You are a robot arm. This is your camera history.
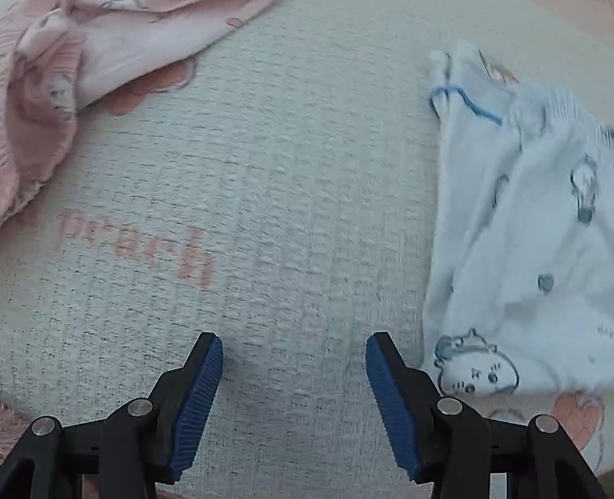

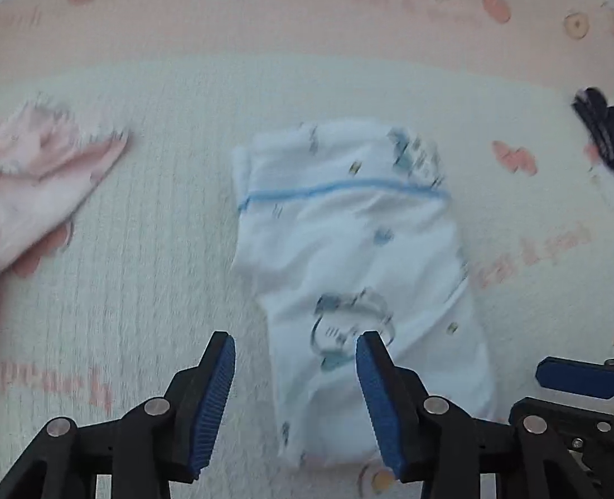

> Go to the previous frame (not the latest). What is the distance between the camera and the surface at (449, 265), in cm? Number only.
14.5
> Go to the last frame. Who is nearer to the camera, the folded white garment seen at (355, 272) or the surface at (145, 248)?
folded white garment seen at (355, 272)
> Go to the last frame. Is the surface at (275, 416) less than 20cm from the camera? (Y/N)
Y
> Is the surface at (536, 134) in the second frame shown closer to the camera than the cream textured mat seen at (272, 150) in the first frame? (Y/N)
N
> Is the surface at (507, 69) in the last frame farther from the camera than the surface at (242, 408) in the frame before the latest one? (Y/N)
Y
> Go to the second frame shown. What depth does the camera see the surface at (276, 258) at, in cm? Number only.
18.2
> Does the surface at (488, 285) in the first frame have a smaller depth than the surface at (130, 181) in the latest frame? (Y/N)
Y
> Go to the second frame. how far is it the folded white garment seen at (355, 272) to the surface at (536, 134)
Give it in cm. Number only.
32.5
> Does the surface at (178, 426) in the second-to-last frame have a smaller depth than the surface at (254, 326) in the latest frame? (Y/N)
Y
